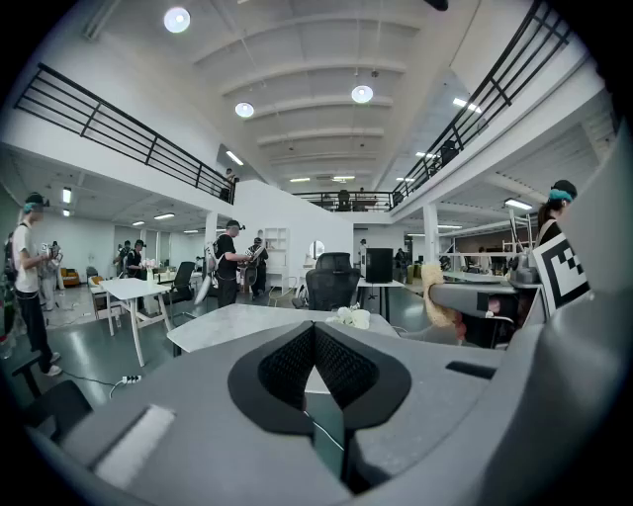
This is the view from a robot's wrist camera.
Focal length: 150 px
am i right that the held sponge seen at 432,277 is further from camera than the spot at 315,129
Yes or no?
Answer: No.
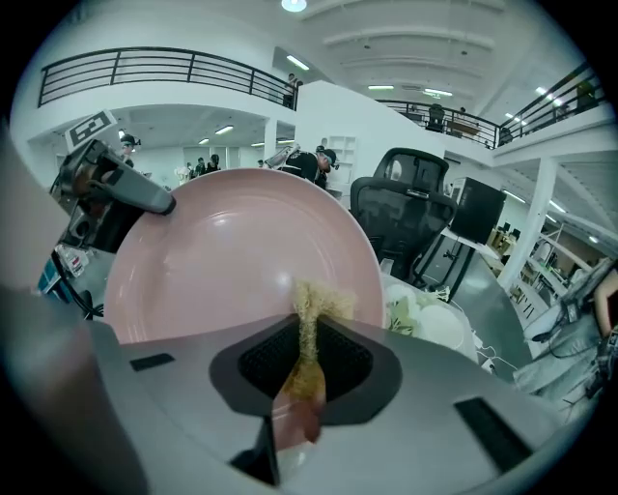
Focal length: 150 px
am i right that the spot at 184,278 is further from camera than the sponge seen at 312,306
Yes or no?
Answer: Yes.
